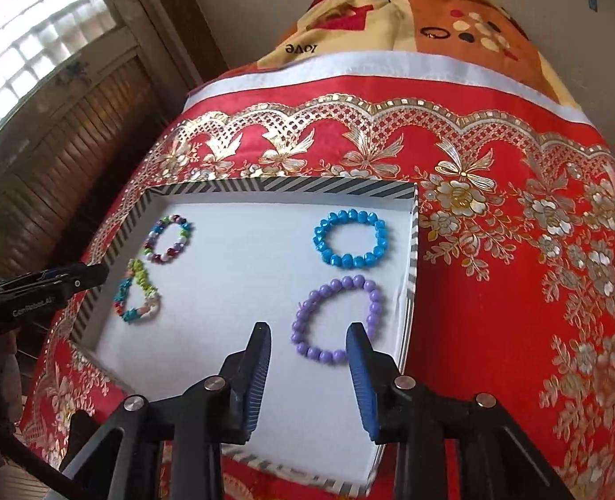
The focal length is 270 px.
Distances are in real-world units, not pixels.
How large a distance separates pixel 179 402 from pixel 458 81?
1.305 ft

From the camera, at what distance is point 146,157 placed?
44.7 cm

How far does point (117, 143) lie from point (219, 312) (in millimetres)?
540

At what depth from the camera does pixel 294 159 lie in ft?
1.049

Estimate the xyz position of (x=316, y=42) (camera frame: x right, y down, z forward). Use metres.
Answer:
(0.016, -0.338, 0.352)

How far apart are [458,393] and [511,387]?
0.044 m

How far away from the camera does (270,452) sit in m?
0.153

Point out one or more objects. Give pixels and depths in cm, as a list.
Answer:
- red cloth (523, 258): 18.4 cm

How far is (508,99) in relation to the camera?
23.5 cm

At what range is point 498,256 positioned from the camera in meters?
0.192

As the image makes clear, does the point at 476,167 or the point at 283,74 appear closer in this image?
the point at 476,167

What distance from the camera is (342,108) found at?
304 mm

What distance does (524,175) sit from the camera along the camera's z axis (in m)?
0.222

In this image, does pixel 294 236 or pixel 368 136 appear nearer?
pixel 294 236

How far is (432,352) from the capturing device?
0.169 metres

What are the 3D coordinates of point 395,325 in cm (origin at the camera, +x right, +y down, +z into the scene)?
(6.3, 5.4, 18.5)

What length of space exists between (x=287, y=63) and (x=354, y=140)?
0.206 m

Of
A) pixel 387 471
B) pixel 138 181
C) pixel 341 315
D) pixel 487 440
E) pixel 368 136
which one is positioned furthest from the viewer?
pixel 138 181
